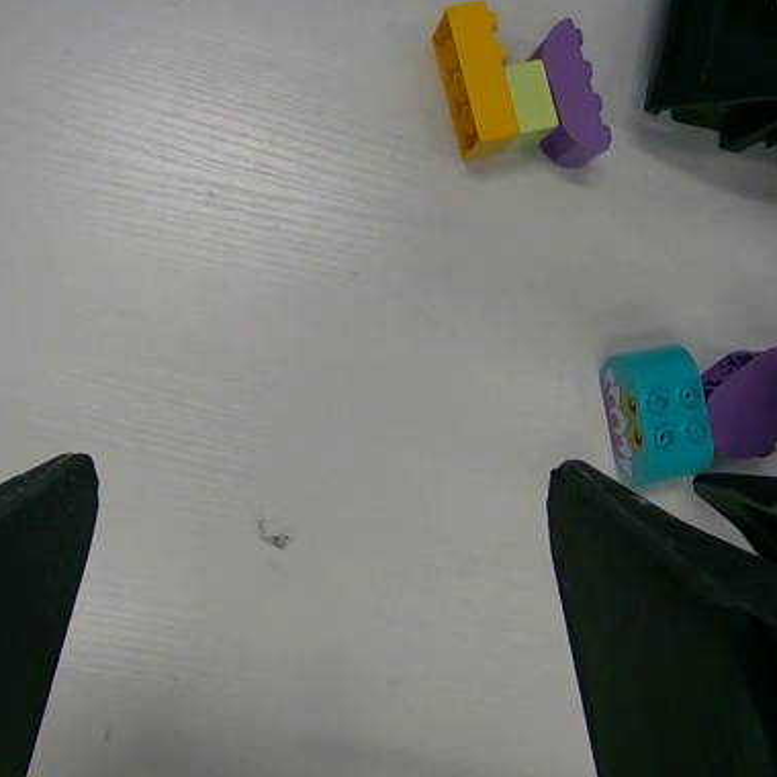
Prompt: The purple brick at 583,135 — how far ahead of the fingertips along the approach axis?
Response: Approx. 23.7 centimeters.

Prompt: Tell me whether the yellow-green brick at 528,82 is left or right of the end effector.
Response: Right.

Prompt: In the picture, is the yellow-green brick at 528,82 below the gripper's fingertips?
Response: No.

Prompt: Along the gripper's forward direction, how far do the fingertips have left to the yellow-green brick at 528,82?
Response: Approx. 25.2 centimeters.

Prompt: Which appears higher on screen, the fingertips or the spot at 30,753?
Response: The fingertips.

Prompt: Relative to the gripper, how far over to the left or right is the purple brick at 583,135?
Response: Right 11.3 centimeters.

